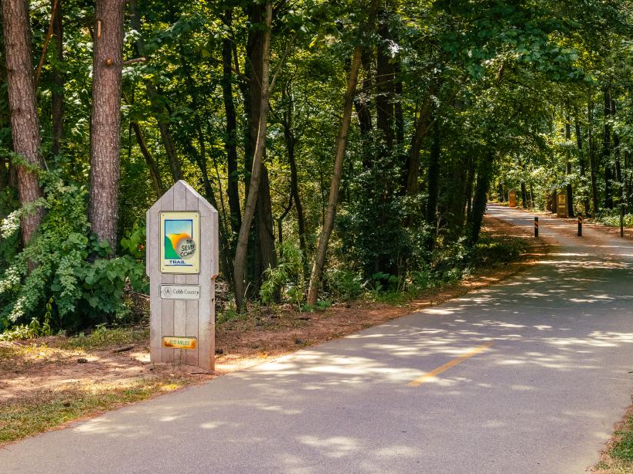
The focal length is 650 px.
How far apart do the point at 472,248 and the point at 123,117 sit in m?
14.4

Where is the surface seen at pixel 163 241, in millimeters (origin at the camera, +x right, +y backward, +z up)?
(-2021, -8625, -56)

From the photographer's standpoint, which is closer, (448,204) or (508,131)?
(508,131)

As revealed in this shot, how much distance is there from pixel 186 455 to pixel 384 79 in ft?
54.8

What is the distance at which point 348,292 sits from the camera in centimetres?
1633

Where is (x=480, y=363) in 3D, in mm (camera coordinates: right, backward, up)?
(2231, -8804, -1720)

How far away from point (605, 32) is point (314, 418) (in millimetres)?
14344

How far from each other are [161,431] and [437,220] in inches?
810

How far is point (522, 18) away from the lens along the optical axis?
13.3 meters

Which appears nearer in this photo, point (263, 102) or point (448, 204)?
point (263, 102)

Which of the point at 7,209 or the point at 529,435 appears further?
the point at 7,209

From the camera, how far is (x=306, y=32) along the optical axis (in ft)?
43.5

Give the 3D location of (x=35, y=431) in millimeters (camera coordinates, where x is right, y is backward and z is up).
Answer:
(-2629, -6140, -1829)

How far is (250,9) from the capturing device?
17.9m

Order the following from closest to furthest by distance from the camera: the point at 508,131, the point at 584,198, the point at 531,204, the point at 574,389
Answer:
the point at 574,389 → the point at 508,131 → the point at 584,198 → the point at 531,204

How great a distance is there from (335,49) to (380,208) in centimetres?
460

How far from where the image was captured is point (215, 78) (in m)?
21.8

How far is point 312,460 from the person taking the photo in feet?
17.5

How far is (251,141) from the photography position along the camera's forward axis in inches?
779

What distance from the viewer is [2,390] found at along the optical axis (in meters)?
7.84

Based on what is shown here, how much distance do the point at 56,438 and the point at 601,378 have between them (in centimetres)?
622

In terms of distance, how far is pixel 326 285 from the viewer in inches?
756

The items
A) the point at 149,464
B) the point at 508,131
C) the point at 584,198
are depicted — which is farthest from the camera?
the point at 584,198
